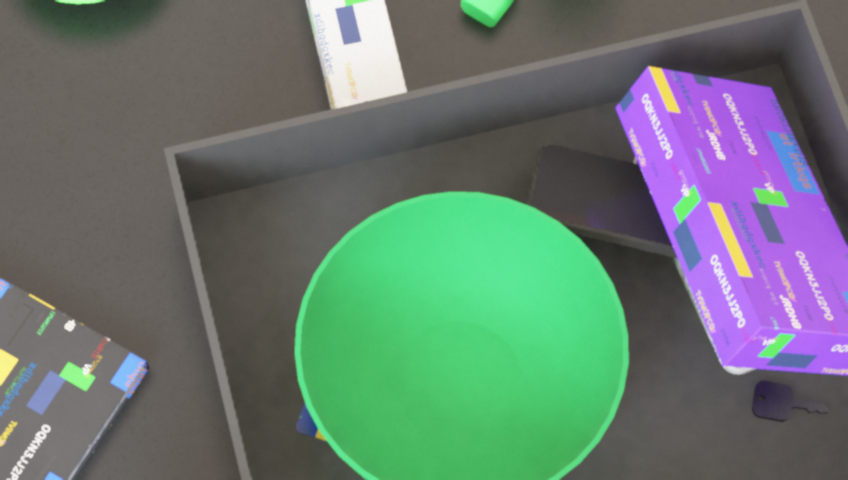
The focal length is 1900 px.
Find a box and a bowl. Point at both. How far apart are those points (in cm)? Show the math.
Box: at (743, 220), depth: about 107.2 cm
Bowl: at (461, 343), depth: about 114.6 cm
Difference across the image: about 17.4 cm
Depth difference = 114.6 - 107.2 = 7.4 cm
Distance = sqrt(difference across the image^2 + depth difference^2) = sqrt(17.4^2 + 7.4^2) = 18.9 cm
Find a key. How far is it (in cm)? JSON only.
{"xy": [779, 402], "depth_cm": 113.6}
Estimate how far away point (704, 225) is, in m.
1.067
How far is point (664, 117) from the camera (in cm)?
110.7
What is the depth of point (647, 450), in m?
1.127
